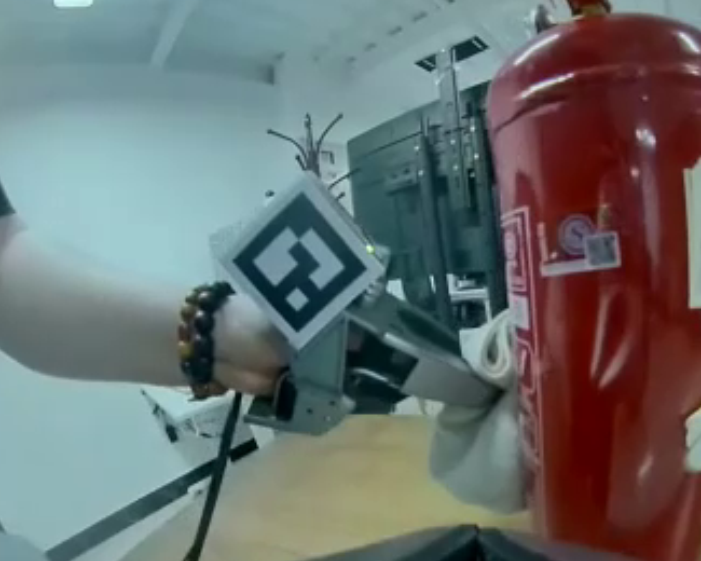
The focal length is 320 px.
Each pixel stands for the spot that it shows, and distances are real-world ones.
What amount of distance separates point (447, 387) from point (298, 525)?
349mm

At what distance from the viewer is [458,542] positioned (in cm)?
7.5

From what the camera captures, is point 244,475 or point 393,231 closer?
point 244,475

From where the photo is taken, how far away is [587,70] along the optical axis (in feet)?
0.28

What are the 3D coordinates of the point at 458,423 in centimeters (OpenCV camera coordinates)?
(7.5, 10.6, 21.5)

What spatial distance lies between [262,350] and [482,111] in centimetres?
118.0

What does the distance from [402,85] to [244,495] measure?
341.7cm

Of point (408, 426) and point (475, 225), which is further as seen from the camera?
point (475, 225)

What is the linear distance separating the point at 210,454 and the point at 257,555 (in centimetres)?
204.5

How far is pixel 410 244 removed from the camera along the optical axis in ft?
4.39

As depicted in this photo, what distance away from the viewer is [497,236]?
95.9 centimetres

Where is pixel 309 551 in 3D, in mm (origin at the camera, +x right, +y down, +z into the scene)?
(-77, 315, 326)

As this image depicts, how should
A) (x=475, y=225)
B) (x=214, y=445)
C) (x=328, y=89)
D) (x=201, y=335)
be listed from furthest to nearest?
(x=328, y=89) → (x=214, y=445) → (x=475, y=225) → (x=201, y=335)

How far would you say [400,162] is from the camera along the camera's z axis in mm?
1338

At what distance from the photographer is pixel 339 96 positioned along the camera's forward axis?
307.6cm

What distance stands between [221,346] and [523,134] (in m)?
0.20

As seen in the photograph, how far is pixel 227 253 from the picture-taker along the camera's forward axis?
7.23 inches

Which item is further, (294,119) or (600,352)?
(294,119)

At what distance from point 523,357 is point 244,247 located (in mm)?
152

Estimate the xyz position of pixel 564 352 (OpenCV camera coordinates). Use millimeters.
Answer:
(81, 26, 104)

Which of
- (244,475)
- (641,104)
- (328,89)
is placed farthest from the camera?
(328,89)

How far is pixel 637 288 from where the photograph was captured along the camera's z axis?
0.08 meters

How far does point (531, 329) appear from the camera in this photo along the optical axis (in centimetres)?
12.2
